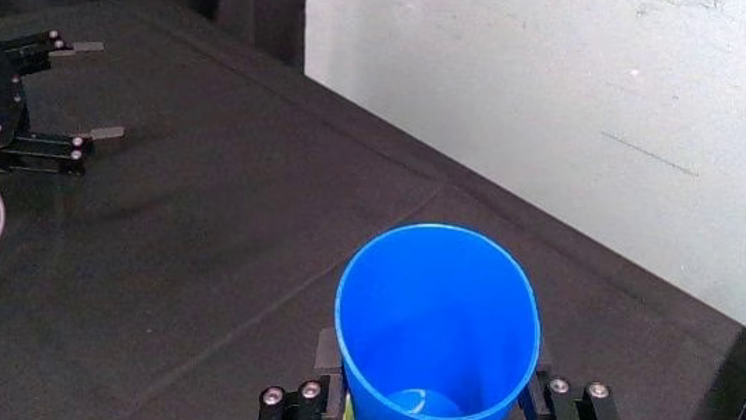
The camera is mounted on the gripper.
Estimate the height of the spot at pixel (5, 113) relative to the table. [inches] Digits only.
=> 4.6
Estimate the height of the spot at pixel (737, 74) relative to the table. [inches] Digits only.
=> 3.1
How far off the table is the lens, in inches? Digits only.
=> 11.9
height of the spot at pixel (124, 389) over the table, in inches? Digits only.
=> 0.0
